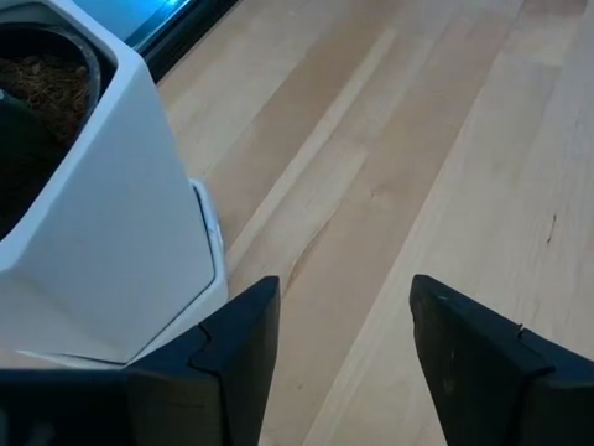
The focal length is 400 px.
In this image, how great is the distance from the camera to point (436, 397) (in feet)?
0.292

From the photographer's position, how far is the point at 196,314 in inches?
8.53

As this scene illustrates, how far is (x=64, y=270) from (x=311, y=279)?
140 mm

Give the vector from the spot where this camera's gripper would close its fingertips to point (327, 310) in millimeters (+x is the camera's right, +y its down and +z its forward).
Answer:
(4, 29, 115)

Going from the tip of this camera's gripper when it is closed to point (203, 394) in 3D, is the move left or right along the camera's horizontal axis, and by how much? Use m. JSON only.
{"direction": "left", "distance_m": 0.025}

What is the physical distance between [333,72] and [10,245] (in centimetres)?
26.9

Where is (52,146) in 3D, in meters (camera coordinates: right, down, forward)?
(-0.088, -0.028, 0.147)

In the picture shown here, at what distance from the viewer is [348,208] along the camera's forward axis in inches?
10.04

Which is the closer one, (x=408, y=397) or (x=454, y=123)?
(x=408, y=397)

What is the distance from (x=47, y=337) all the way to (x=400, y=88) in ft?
0.887

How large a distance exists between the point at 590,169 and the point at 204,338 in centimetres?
27.5

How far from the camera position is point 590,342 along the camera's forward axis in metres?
0.198

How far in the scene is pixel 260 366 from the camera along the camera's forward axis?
0.081 meters

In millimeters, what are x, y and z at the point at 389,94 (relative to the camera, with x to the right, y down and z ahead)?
(69, -96, 300)

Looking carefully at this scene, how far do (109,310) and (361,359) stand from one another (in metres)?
0.125

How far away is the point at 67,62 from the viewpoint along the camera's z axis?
16.4 centimetres

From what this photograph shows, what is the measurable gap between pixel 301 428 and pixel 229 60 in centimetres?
28.6

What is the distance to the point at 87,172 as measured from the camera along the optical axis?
11.8cm

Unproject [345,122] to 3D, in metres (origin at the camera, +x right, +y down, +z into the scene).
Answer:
(0.036, -0.073, 0.292)

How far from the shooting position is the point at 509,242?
23.0cm

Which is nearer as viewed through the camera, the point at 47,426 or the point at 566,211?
the point at 47,426

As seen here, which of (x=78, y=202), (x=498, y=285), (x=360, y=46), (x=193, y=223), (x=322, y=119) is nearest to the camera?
(x=78, y=202)

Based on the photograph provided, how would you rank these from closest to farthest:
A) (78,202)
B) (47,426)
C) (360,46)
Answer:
(47,426) < (78,202) < (360,46)

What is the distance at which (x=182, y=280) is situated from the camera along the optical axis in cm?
19.8

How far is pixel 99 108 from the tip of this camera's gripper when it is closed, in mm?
93

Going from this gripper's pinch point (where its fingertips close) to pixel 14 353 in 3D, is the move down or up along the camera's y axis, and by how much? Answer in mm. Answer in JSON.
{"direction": "down", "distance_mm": 56}

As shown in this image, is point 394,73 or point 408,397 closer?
point 408,397
